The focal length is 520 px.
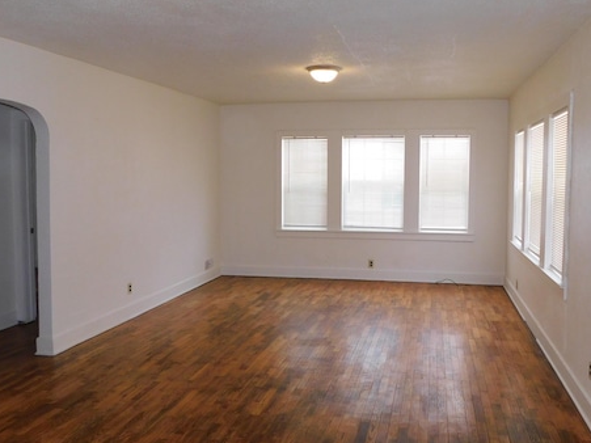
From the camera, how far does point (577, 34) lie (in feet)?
11.8

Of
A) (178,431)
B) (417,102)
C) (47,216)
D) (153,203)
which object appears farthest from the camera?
(417,102)

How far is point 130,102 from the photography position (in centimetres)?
569

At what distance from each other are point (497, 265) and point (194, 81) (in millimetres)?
4723

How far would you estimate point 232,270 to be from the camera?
8191 mm

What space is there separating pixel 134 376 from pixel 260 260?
401 centimetres

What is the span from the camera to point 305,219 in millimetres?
7932

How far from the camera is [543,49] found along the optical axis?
415 centimetres

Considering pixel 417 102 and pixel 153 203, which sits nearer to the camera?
pixel 153 203

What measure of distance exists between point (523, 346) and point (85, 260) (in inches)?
162

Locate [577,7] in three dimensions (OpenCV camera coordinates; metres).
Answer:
(1.74, -1.32, 3.08)

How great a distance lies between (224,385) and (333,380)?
81cm

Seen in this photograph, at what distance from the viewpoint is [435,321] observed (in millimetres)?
5538

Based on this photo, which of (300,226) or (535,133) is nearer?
(535,133)

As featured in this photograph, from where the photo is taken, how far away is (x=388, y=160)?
7.53m

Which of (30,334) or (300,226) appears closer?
(30,334)

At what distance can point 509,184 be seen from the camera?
22.8 ft

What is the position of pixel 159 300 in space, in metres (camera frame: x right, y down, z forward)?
(-1.60, 0.93, 6.37)

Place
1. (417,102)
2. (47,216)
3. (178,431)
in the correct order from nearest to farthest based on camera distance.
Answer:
1. (178,431)
2. (47,216)
3. (417,102)

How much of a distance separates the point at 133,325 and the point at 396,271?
12.3 feet

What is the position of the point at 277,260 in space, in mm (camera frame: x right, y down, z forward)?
(-270, 581, 8031)

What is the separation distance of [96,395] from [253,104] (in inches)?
199

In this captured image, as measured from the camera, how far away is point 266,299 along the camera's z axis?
6.63 m
